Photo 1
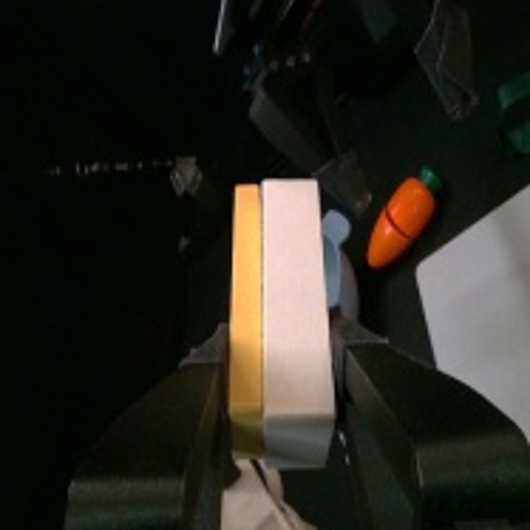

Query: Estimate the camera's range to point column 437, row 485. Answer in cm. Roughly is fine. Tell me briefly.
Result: Measured from the camera, point column 437, row 485 is 7cm away.
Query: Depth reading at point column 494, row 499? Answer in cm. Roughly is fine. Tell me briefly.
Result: Point column 494, row 499 appears at a camera distance of 7cm.
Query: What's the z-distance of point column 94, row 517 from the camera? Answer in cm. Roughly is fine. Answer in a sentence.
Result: The range from the camera to point column 94, row 517 is 7cm.
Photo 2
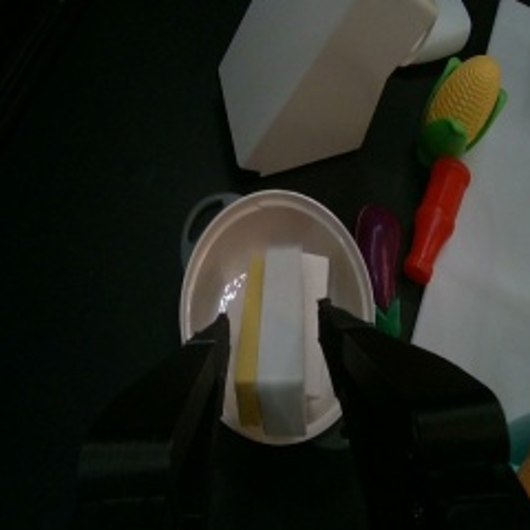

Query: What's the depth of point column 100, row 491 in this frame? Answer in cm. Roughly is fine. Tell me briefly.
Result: The camera is separated from point column 100, row 491 by 7cm.
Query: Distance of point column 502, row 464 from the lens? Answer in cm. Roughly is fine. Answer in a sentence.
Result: The distance from the camera to point column 502, row 464 is 7cm.
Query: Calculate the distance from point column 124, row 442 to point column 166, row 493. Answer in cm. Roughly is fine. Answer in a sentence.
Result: The segment joining point column 124, row 442 and point column 166, row 493 has a length of 1cm.
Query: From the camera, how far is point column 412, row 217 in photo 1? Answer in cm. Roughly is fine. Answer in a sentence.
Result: The range from the camera to point column 412, row 217 in photo 1 is 39cm.
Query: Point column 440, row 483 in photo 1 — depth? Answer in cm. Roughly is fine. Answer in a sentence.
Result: In camera coordinates, point column 440, row 483 in photo 1 has a depth of 7cm.
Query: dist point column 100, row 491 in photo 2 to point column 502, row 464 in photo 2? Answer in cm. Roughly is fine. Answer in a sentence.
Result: distance from point column 100, row 491 in photo 2 to point column 502, row 464 in photo 2 is roughly 8cm
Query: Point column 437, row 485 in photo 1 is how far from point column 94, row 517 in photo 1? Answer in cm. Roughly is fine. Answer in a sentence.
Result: The direct distance between point column 94, row 517 in photo 1 and point column 437, row 485 in photo 1 works out to 5cm.
